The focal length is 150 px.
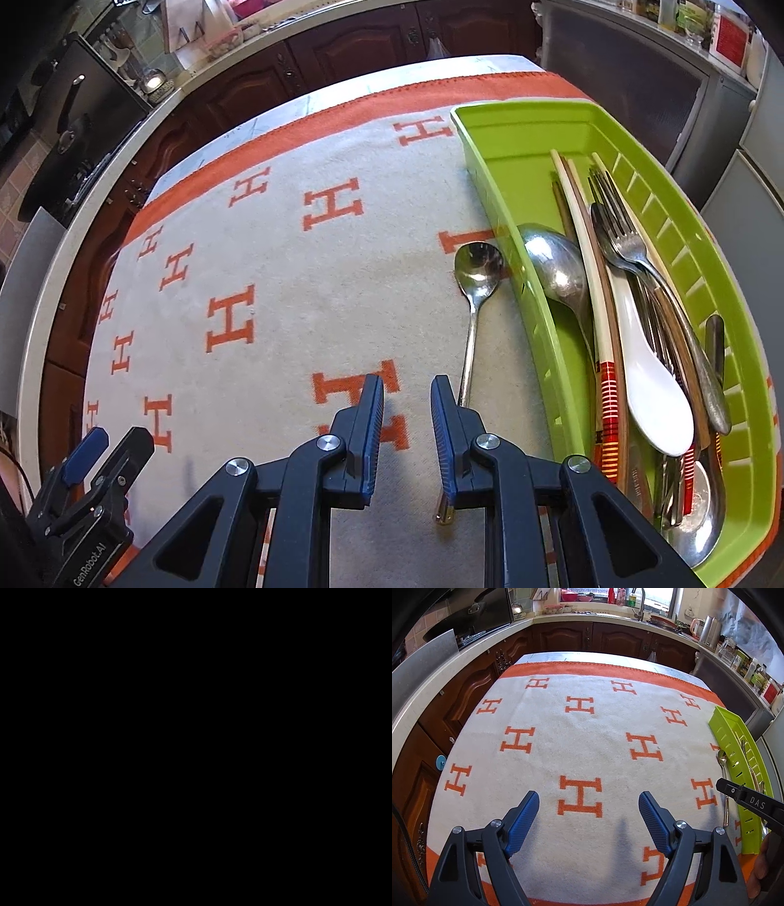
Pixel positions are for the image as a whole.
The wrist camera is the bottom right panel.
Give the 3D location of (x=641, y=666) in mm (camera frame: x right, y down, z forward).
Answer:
(159, -257, 370)

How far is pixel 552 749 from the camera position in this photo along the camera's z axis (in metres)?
0.186

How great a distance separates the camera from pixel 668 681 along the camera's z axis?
32.4cm

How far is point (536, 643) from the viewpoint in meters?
0.698

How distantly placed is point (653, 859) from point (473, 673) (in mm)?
566

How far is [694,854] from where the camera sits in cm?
11.5

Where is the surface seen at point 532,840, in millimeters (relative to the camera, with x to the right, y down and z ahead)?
(-54, 86, 125)

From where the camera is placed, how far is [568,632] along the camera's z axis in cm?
65.6

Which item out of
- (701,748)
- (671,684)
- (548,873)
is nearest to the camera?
(548,873)

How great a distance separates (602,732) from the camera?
0.206 meters

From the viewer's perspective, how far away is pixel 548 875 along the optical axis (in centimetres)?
10.6

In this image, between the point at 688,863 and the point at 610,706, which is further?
the point at 610,706

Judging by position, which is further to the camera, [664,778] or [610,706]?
[610,706]

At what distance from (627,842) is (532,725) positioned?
7.66 inches

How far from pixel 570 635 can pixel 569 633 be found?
0.072 ft

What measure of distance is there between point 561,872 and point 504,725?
0.213 m

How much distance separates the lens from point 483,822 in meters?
0.127
